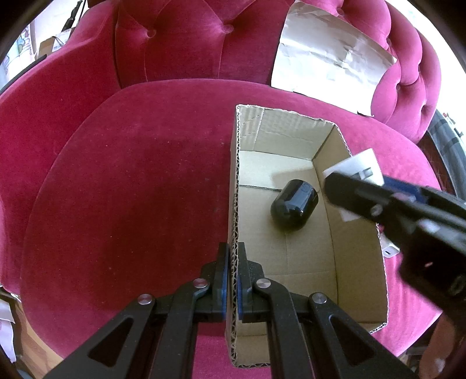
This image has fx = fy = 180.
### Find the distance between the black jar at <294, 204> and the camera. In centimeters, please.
about 15 cm

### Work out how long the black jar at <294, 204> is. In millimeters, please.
about 50 mm

